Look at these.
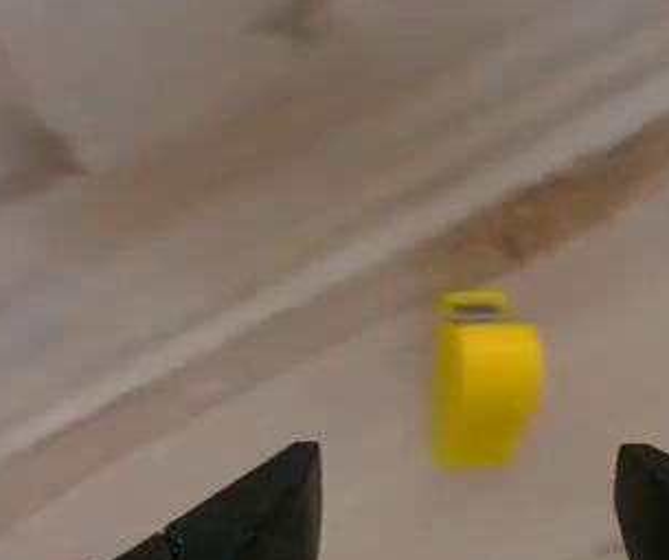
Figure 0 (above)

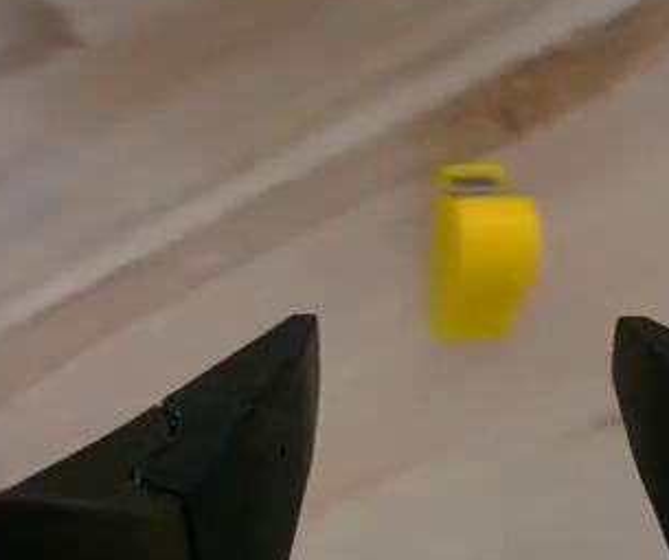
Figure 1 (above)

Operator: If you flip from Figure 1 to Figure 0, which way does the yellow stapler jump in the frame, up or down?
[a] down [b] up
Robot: [a]
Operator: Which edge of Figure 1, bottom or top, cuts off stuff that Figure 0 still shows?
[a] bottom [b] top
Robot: [b]
